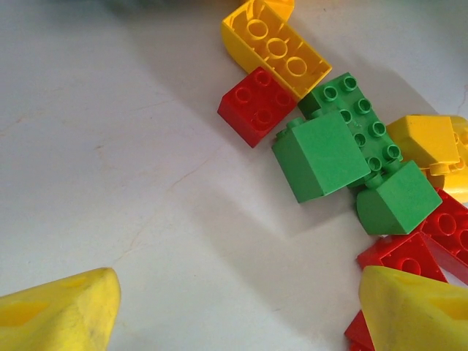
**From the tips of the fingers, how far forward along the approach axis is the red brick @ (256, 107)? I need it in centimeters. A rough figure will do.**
9 cm.

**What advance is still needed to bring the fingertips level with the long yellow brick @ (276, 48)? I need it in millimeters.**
119 mm.

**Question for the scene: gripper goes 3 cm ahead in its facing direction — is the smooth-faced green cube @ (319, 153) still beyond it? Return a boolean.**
True

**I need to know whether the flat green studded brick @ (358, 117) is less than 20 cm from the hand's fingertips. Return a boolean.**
True

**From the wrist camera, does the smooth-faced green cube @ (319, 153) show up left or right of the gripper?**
Right.

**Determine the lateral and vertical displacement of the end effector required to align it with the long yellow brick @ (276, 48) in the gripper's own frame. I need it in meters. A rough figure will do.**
Right 0.02 m and up 0.07 m.

